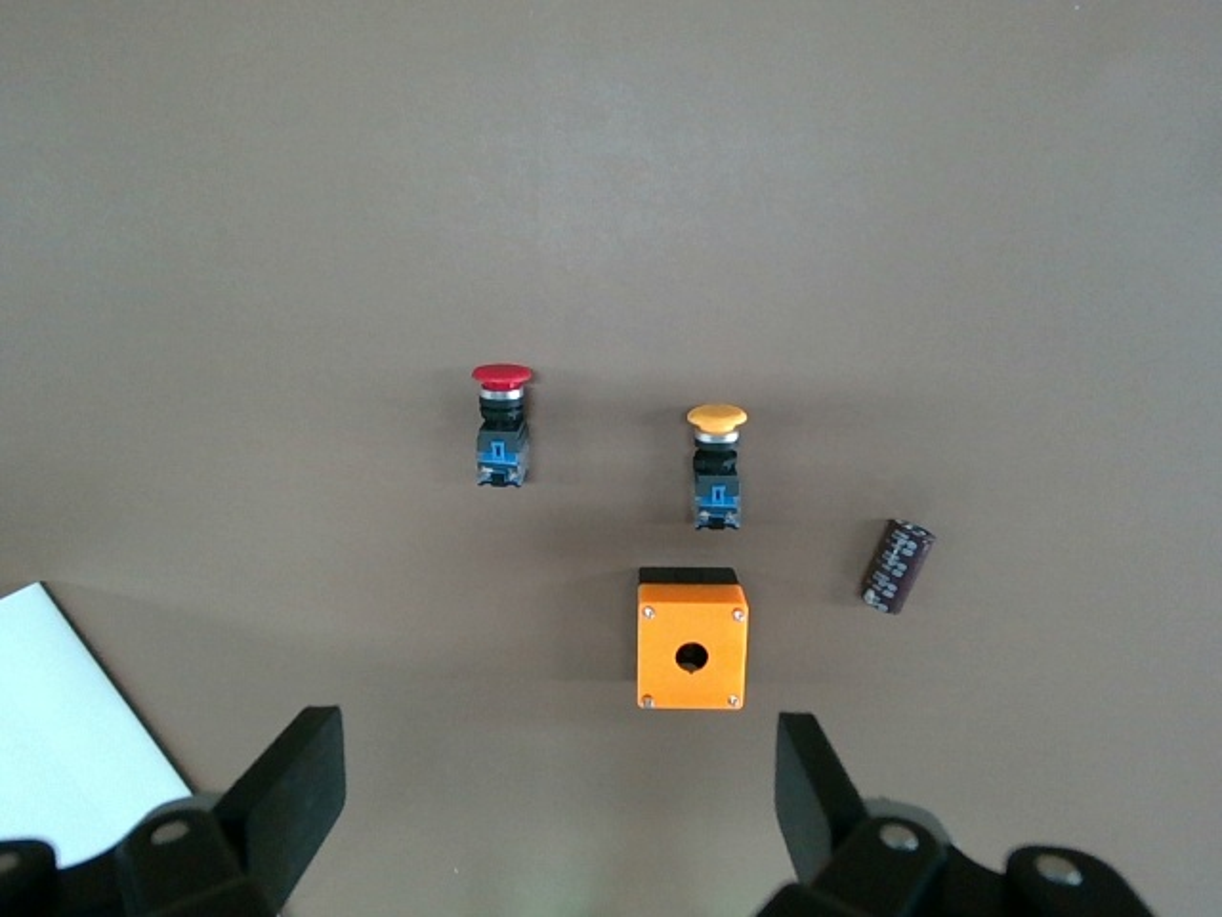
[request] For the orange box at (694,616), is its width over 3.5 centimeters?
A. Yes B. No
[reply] A
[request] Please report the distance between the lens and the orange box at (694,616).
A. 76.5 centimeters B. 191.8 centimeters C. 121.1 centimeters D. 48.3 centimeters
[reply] D
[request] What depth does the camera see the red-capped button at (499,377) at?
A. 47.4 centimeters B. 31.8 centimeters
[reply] A
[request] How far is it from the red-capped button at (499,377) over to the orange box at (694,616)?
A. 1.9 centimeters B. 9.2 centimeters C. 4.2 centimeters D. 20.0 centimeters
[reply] D
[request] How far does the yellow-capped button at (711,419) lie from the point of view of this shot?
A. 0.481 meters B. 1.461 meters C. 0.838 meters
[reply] A
